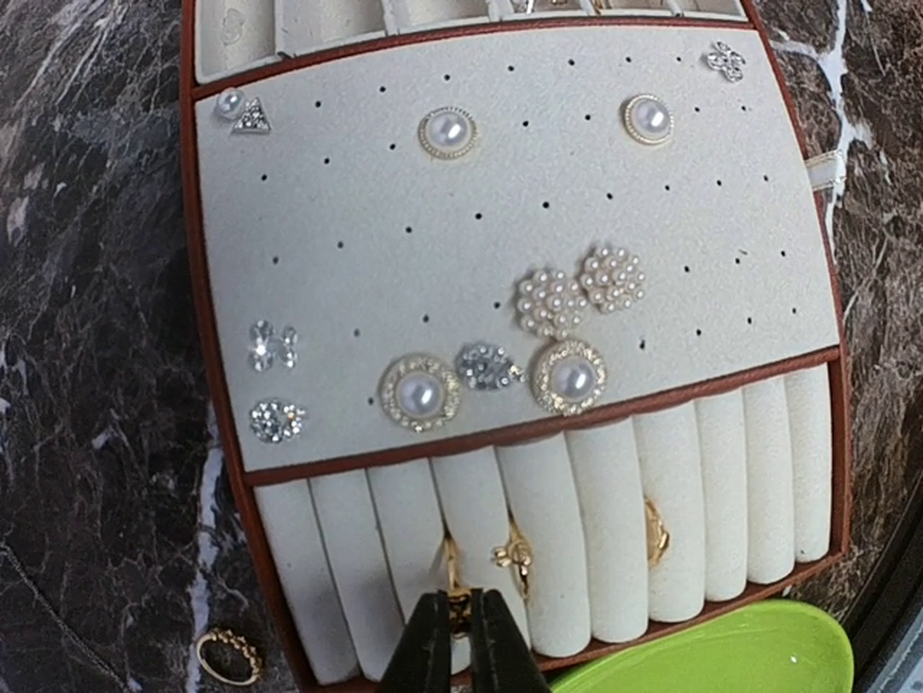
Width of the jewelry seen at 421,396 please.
1.6 cm

